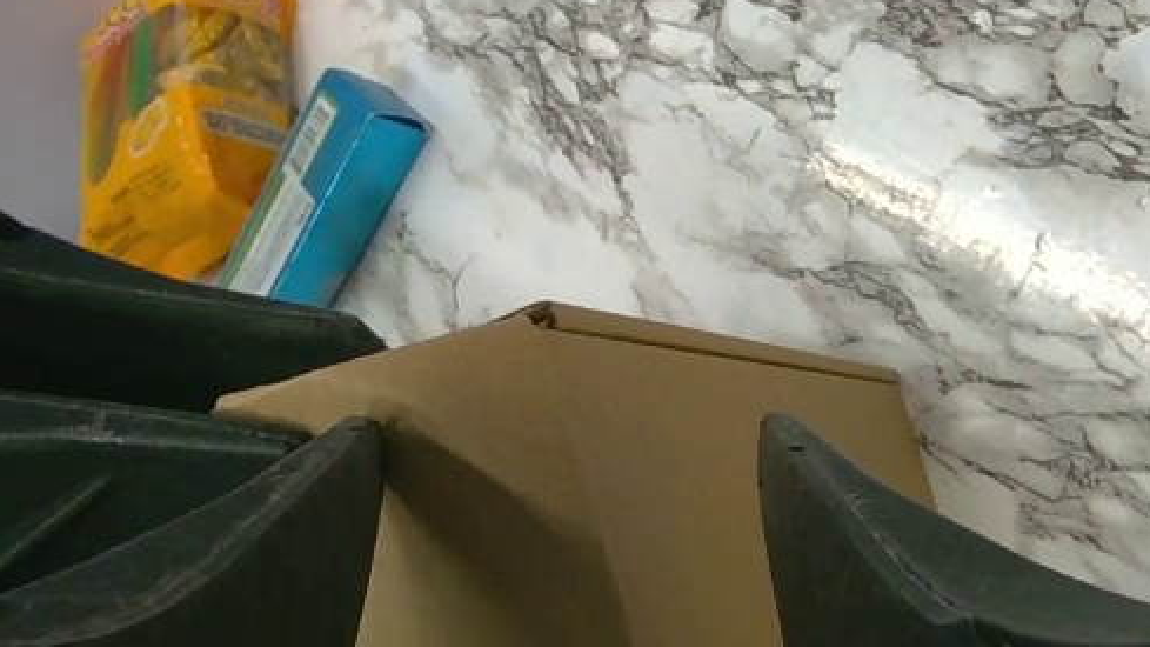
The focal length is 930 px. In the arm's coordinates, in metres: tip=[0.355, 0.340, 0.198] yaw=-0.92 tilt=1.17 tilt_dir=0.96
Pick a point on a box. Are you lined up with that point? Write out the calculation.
Box: at (356, 142)
Going straight down, the gripper lands at: (568, 435)
Gap right in the picture ≈ -0.236 m
Gap up in the picture ≈ 0.152 m
Picture right, in the arm's axes = (cos(yaw), sin(yaw)) = (cos(-0.92), sin(-0.92)) = (0.606, -0.796)
Picture up, in the arm's axes = (-sin(yaw), cos(yaw)) = (0.796, 0.606)
Move = gap right × picture right + gap up × picture up = -0.236 × (0.606, -0.796) + 0.152 × (0.796, 0.606) = (-0.022, 0.280) m
Target = tip + move = (0.355, 0.340) + (-0.022, 0.280) = (0.333, 0.620) m
Length of the move = √((-0.022)² + 0.280²) = 0.281 m
Lined up (within 0.02 m)? 0.281 ≥ 0.02, so no
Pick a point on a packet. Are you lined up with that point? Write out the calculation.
Packet: at (184, 62)
Going straight down, the gripper lands at: (568, 435)
Gap right in the picture ≈ -0.337 m
Gap up in the picture ≈ 0.210 m
Picture right, in the arm's axes = (cos(yaw), sin(yaw)) = (cos(-0.92), sin(-0.92)) = (0.606, -0.796)
Picture up, in the arm's axes = (-sin(yaw), cos(yaw)) = (0.796, 0.606)
Move = gap right × picture right + gap up × picture up = -0.337 × (0.606, -0.796) + 0.210 × (0.796, 0.606) = (-0.037, 0.396) m
Target = tip + move = (0.355, 0.340) + (-0.037, 0.396) = (0.318, 0.736) m
Length of the move = √((-0.037)² + 0.396²) = 0.398 m
Lined up (within 0.02 m)? 0.398 ≥ 0.02, so no
